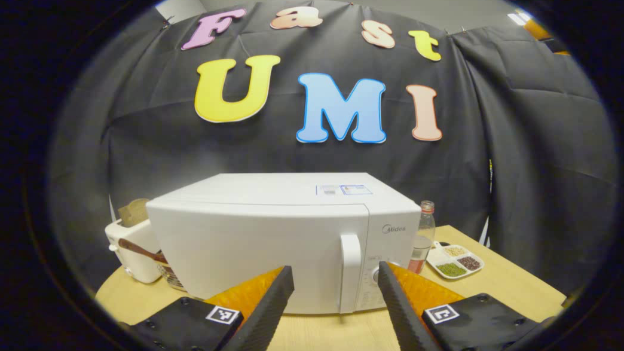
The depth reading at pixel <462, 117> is 71 centimeters.
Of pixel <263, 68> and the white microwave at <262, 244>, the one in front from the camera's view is the white microwave at <262, 244>.
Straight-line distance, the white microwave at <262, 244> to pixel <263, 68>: 71 centimeters.
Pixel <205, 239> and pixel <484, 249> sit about 76 centimeters from each other.
